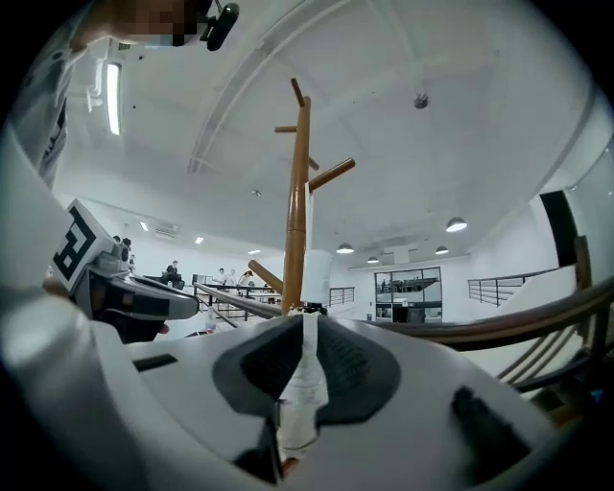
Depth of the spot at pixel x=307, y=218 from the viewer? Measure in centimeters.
23.2cm
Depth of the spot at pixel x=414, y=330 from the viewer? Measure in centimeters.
35.1cm
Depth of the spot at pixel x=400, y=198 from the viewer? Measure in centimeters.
363.8cm
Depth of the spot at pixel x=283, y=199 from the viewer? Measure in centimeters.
424.5cm
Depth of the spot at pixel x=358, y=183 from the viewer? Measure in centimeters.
341.0cm
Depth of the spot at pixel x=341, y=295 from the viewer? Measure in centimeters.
708.7cm
